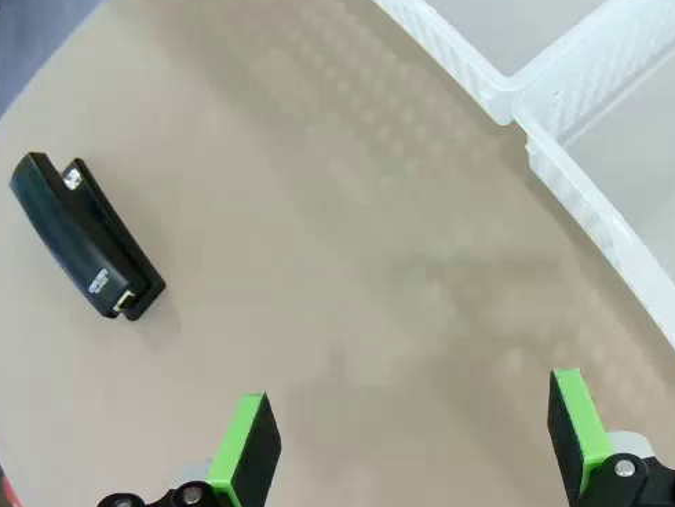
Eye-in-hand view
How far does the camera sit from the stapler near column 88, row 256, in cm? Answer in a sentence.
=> In camera coordinates, the stapler near column 88, row 256 has a depth of 25.4 centimetres.
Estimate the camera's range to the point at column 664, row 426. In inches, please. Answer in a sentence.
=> In camera coordinates, the point at column 664, row 426 has a depth of 8.0 inches.
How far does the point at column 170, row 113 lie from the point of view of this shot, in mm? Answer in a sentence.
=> The camera is separated from the point at column 170, row 113 by 299 millimetres.
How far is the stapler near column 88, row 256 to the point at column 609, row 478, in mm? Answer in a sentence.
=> The stapler near column 88, row 256 and the point at column 609, row 478 are 261 millimetres apart.
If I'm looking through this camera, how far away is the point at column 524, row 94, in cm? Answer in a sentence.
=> The estimated depth of the point at column 524, row 94 from the camera is 17.0 centimetres.
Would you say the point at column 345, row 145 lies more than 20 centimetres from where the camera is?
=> Yes
